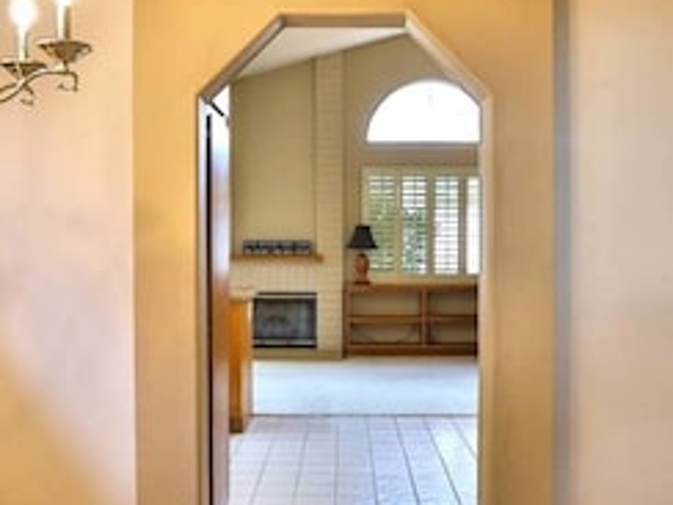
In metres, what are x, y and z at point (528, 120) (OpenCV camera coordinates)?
(0.72, -0.50, 3.09)

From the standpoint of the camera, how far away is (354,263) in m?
8.98

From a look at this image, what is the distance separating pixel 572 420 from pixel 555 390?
5.6 inches

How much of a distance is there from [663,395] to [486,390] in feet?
2.28

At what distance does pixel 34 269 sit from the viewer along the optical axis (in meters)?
3.25

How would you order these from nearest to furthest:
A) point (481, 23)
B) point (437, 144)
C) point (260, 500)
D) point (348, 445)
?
point (481, 23)
point (260, 500)
point (348, 445)
point (437, 144)

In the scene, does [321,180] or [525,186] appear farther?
[321,180]

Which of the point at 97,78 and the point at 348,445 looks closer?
the point at 97,78

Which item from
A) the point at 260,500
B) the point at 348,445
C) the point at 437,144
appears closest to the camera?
the point at 260,500

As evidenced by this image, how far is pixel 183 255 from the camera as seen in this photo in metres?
3.17

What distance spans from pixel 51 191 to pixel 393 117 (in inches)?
244

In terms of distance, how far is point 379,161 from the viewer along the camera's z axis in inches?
354

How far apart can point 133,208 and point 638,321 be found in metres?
1.97

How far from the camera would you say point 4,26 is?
319 centimetres

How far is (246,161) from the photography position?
9.01 m

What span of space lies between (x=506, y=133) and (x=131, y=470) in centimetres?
191

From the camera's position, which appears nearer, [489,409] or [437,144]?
[489,409]

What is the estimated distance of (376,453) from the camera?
515 cm

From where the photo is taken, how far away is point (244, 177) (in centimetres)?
903

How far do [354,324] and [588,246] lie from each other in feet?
19.5

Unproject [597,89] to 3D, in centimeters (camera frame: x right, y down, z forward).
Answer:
(101, -63, 315)

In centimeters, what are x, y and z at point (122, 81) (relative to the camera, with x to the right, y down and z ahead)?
(-81, -65, 318)

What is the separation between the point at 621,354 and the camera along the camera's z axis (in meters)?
3.22
